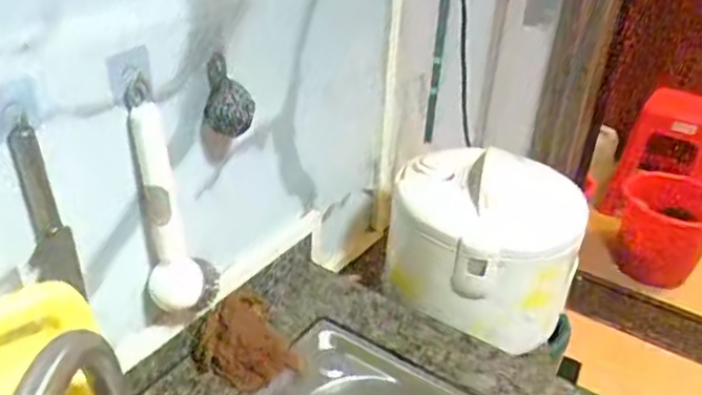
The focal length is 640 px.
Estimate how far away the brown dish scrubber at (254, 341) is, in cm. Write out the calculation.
Edge pixels: (214, 308), (266, 386)
True size ≈ 11.8 cm
Size in pixels = √((266 − 214)² + (386 − 308)²) = 94 px
Depth = focal length × true size ÷ size in pixels = 640 × 11.8 ÷ 94 = 80.3 cm
